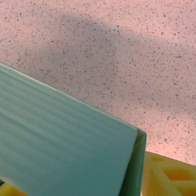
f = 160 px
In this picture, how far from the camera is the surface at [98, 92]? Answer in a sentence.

The distance between the lens and the surface at [98, 92] is 24.4 cm.

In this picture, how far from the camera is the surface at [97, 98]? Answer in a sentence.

The distance between the lens and the surface at [97, 98] is 24.3 cm.

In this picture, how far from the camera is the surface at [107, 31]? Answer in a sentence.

The distance between the lens and the surface at [107, 31] is 26.1 cm.

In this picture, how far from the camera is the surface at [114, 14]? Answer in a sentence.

The distance between the lens and the surface at [114, 14] is 26.6 cm.

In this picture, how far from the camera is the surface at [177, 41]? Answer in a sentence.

The distance between the lens and the surface at [177, 41] is 24.8 cm.

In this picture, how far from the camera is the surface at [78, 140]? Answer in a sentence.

The distance between the lens and the surface at [78, 140] is 7.2 cm.

